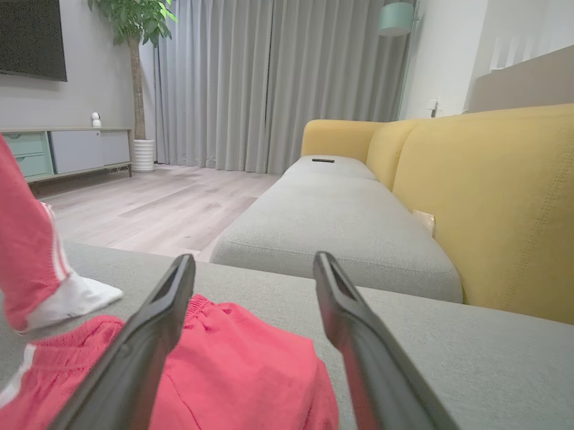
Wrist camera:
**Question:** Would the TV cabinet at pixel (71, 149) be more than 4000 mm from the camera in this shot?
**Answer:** No.

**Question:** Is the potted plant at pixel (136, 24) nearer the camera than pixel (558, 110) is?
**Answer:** No.

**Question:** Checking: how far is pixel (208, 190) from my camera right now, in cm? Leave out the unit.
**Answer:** 271.3

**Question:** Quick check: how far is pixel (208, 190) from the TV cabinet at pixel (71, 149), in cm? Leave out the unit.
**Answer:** 116.5

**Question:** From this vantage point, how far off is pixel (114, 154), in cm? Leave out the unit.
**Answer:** 274.7

